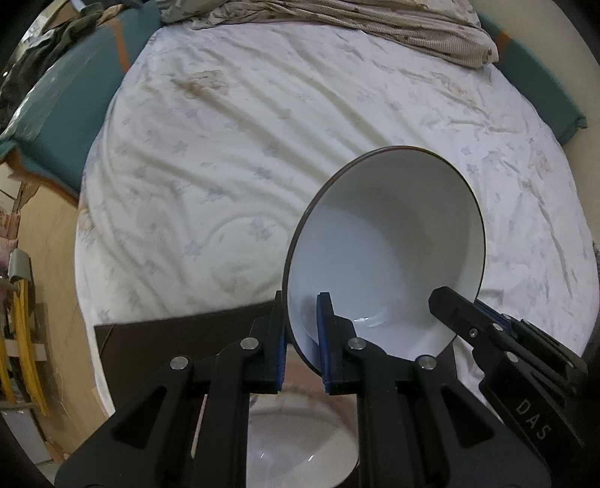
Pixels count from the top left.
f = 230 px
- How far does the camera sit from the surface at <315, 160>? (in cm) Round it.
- Looks like 30 centimetres.
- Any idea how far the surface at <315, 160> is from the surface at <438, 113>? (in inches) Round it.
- ~11 inches
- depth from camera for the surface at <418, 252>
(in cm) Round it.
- It's 13 centimetres away.
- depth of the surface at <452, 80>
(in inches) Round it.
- Its depth is about 16 inches.
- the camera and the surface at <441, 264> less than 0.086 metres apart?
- No.
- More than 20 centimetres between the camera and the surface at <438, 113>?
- Yes.
